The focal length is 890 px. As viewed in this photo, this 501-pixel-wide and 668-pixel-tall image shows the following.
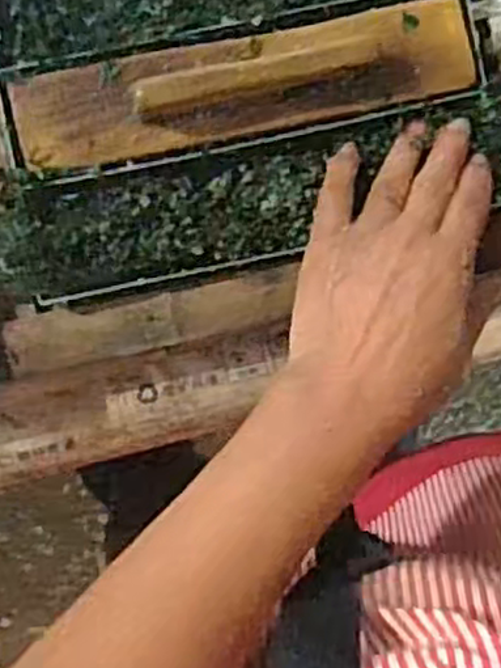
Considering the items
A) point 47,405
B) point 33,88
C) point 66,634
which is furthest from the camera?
point 47,405

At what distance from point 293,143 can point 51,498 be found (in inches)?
42.84

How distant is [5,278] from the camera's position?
43.5 centimetres

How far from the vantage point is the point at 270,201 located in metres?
0.46

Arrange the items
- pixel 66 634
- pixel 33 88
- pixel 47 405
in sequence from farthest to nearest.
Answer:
pixel 47 405
pixel 33 88
pixel 66 634

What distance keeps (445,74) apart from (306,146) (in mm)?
80

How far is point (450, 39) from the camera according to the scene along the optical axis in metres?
0.44

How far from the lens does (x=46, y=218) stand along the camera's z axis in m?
0.44

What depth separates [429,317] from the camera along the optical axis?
0.40 metres

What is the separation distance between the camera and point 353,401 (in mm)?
388

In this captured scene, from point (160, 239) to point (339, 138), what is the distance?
10.7 cm

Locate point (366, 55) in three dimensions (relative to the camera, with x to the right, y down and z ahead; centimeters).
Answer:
(5.6, -13.3, 41.1)

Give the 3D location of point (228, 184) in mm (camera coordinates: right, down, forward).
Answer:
(-12, -78, 454)

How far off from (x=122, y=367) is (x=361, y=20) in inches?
9.11

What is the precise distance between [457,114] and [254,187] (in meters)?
0.11

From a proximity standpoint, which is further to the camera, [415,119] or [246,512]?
[415,119]

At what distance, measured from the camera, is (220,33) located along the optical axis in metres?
0.43

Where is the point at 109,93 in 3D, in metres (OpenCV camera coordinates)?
(-0.070, -0.119, 0.430)

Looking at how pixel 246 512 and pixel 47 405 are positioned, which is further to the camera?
pixel 47 405

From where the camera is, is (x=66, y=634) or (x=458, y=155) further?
(x=458, y=155)

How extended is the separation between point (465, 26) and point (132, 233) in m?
0.20

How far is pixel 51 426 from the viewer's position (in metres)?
0.52

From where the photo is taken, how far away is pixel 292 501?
1.214ft
